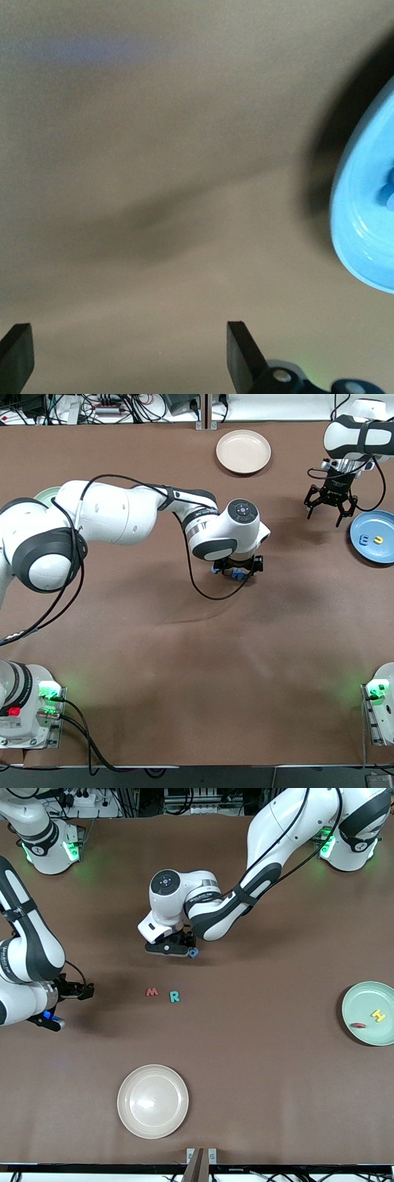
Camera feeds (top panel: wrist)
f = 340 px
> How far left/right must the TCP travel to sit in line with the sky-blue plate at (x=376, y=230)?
14.8 cm to the right
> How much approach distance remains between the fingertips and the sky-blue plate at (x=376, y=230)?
roughly 4.4 cm
